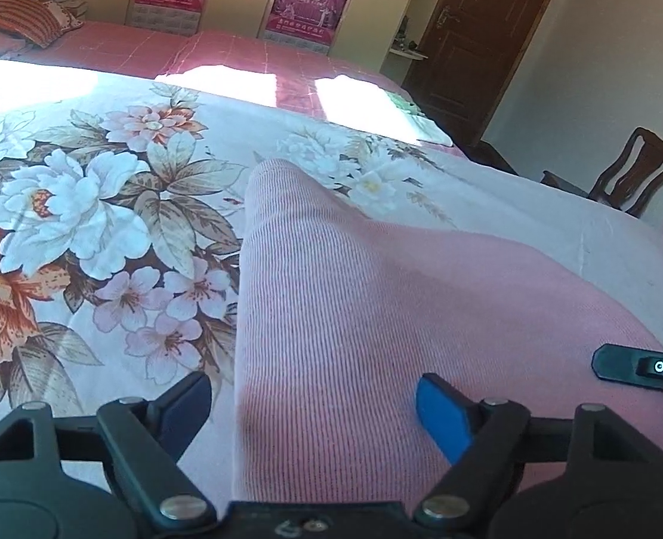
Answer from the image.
sensor-to-spot at 571,238 distance (meters) = 0.495
camera range to the spot at 21,248 (meters) = 0.212
camera distance difference the spot at 602,75 vs the spot at 146,313 (meters) = 2.106
distance from camera to the spot at 261,396 (meters) = 0.136
the spot at 571,238–the spot at 21,248 distance (meters) = 0.555
distance between the spot at 146,313 and the spot at 159,68 (meters) = 1.342
